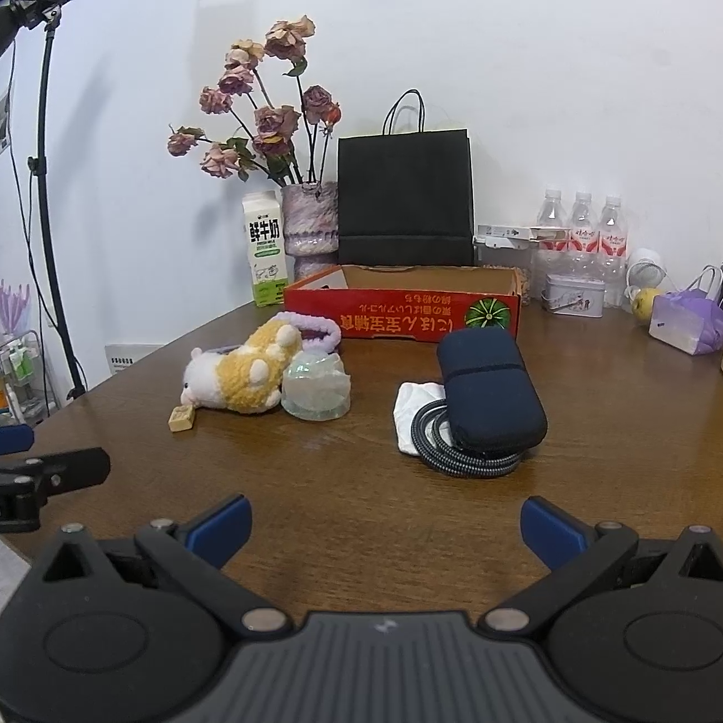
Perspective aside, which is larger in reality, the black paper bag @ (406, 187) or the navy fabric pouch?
the black paper bag
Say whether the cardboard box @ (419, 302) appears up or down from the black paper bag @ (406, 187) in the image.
down
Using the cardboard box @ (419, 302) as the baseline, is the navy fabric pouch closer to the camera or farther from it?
closer
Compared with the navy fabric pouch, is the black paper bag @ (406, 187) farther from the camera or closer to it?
farther
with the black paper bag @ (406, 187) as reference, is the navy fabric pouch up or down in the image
down
